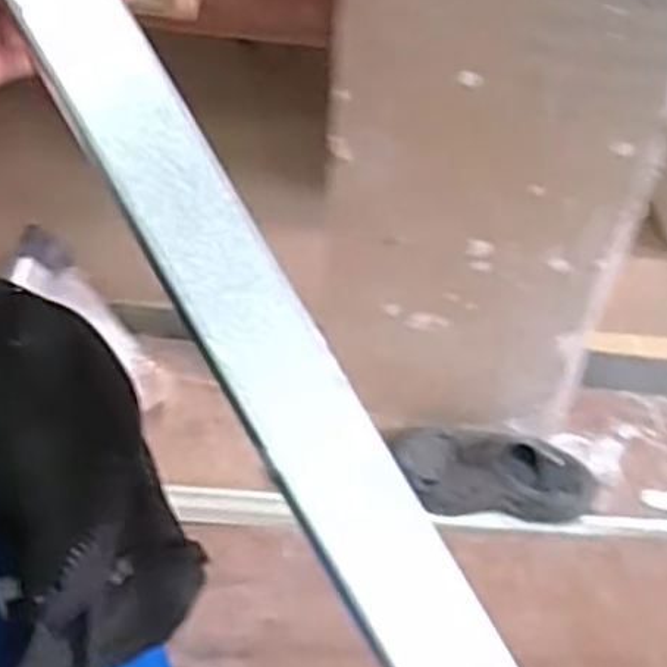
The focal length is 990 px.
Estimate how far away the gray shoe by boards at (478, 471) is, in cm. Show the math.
Edge pixels: (399, 468), (597, 481)
Actual span ≈ 26.0 cm
Apparent span = √((597 − 399)² + (481 − 468)²) = 198 px
Depth = focal length × actual span / apparent span = 990 × 26.0 / 198 = 130.0 cm
